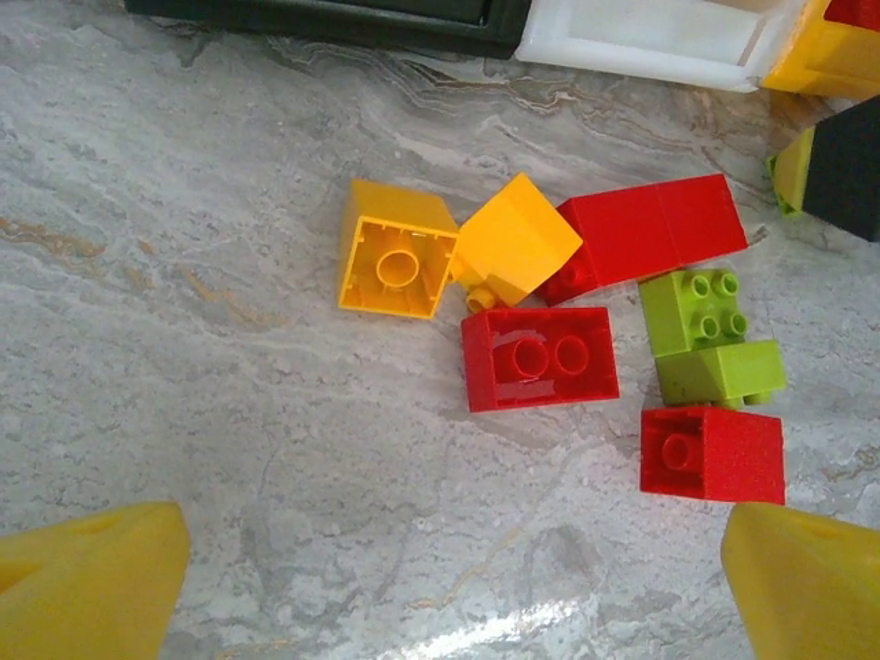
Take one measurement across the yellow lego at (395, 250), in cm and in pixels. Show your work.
Actual span ≈ 4.1 cm
Edges: (384, 313), (407, 189)
Span in the image = sqrt((407 - 384)^2 + (313 - 189)^2) = 126 px
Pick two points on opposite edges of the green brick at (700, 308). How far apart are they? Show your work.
Actual span ≈ 3.6 cm
Edges: (647, 318), (736, 302)
Span in the image = sqrt((736 - 647)^2 + (318 - 302)^2) = 90 px
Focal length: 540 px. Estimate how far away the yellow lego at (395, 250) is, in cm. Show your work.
Depth = focal length * actual span / span in the image = 540 * 4.1 / 126 = 17.6 cm
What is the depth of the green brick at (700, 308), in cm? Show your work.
Depth = focal length * actual span / span in the image = 540 * 3.6 / 90 = 21.6 cm
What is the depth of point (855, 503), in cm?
24.9
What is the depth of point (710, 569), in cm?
21.2
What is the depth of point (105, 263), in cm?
15.3
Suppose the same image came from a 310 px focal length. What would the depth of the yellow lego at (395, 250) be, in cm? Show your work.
Depth = focal length * actual span / span in the image = 310 * 4.1 / 126 = 10.1 cm
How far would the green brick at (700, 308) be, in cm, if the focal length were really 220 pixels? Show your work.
Depth = focal length * actual span / span in the image = 220 * 3.6 / 90 = 8.8 cm
